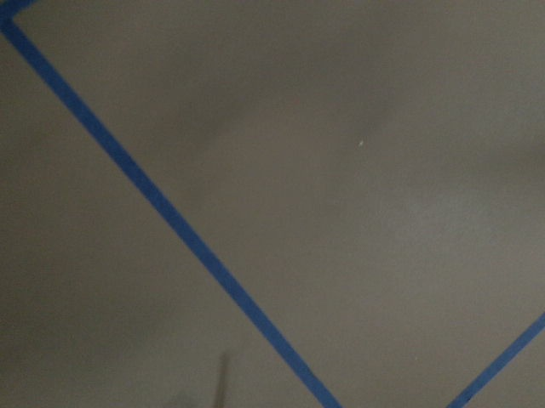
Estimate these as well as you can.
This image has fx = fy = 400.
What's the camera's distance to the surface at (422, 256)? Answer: Depth: 28.7 centimetres.
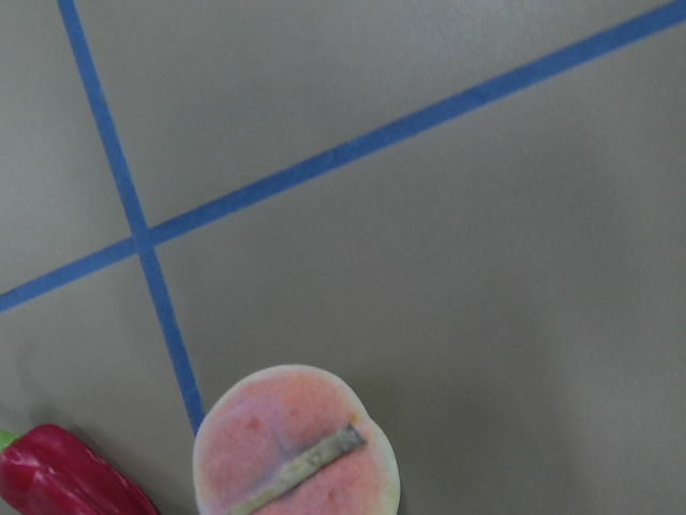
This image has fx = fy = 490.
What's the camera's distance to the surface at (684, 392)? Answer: Depth: 20.1 centimetres.
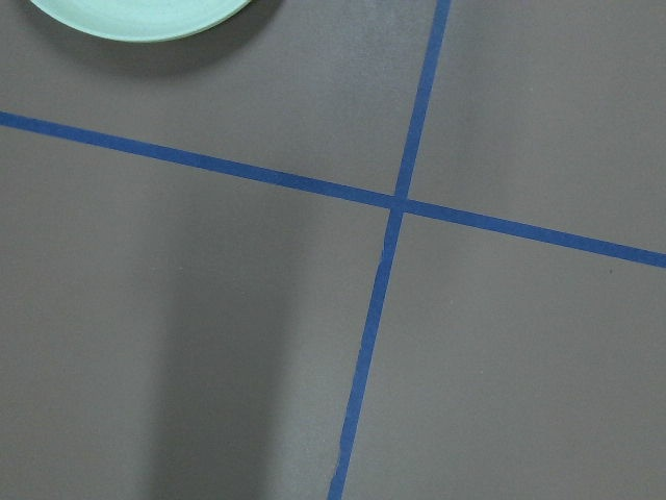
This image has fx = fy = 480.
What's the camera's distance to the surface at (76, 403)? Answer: Depth: 35.8 centimetres.
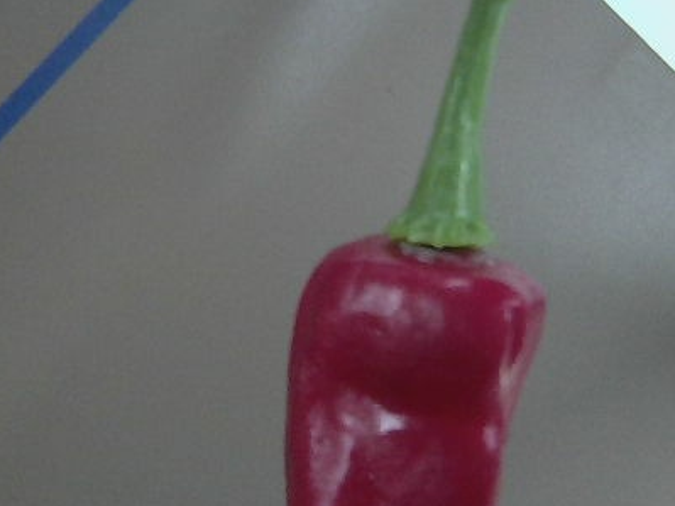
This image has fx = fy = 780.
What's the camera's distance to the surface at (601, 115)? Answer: Depth: 40.2 centimetres.
